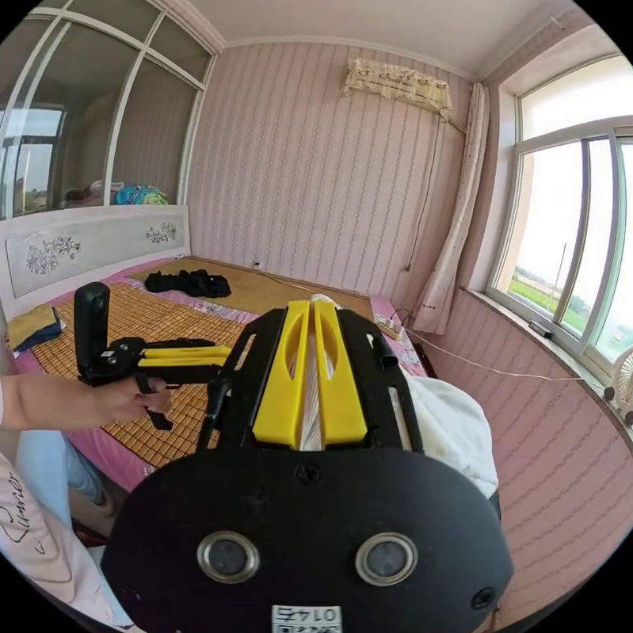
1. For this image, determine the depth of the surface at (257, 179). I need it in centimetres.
Roughly 168.0 cm
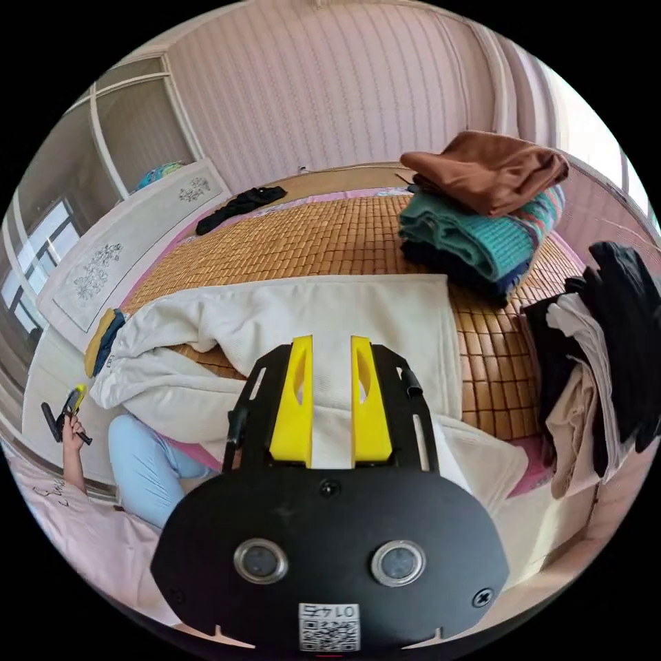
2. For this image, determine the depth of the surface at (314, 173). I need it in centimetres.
Roughly 115.5 cm
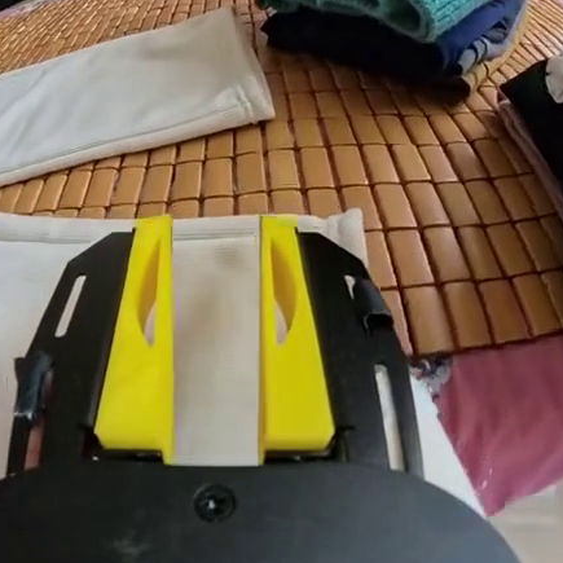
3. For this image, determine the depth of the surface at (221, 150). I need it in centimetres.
Roughly 25.0 cm
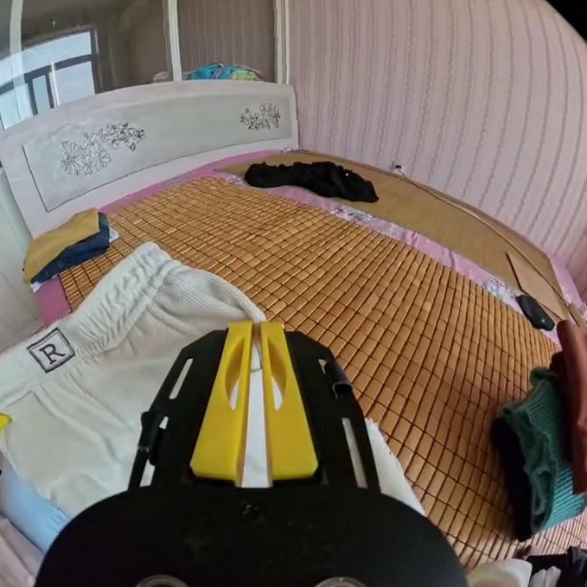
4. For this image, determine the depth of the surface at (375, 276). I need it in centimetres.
Roughly 57.7 cm
